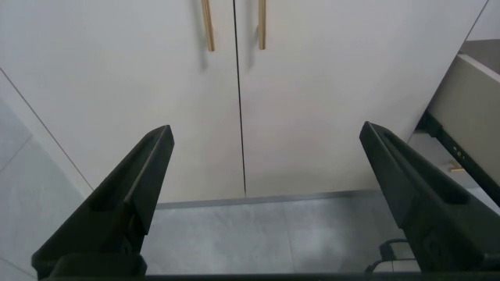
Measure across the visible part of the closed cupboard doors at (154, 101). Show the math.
Physical size: about 37.9 cm
Opposite edges: (26, 101), (238, 101)
Apparent size = 238 - 26 = 212 px
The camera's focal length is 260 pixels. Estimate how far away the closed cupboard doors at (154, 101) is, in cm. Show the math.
Depth = focal length * physical size / apparent size = 260 * 37.9 / 212 = 46.5 cm
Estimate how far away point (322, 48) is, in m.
0.419
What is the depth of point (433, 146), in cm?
60.6
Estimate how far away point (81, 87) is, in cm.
43.7
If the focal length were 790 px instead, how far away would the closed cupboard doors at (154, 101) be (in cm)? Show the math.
Depth = focal length * physical size / apparent size = 790 * 37.9 / 212 = 141.2 cm
